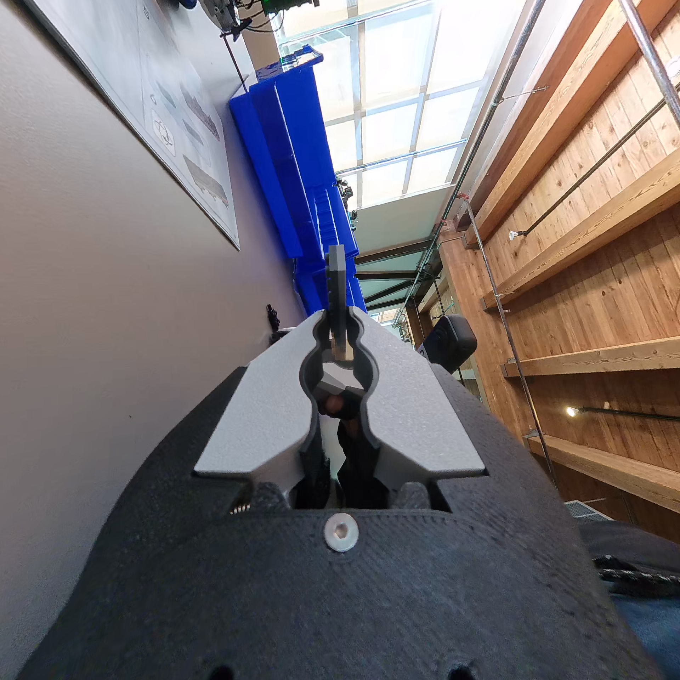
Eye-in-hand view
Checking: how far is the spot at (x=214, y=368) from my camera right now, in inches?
5.8 inches.
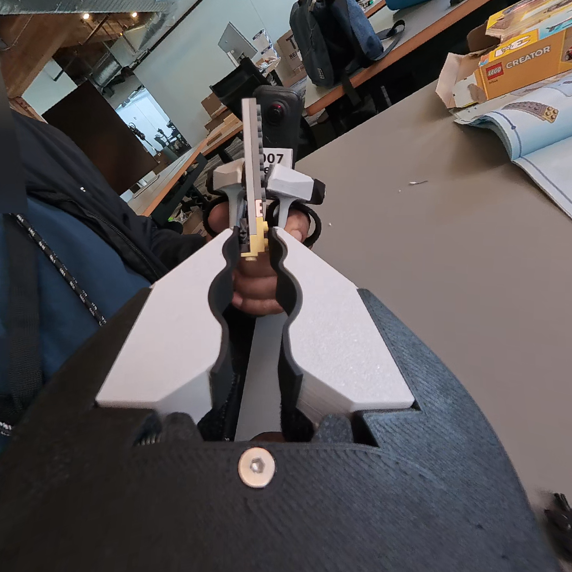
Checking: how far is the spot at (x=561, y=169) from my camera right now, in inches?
10.5 inches.
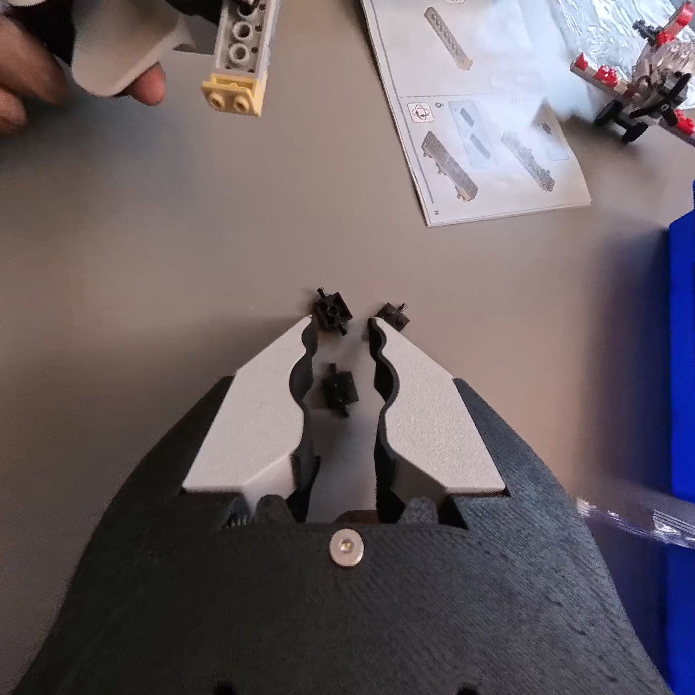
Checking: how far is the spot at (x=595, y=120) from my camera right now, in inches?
8.8 inches.
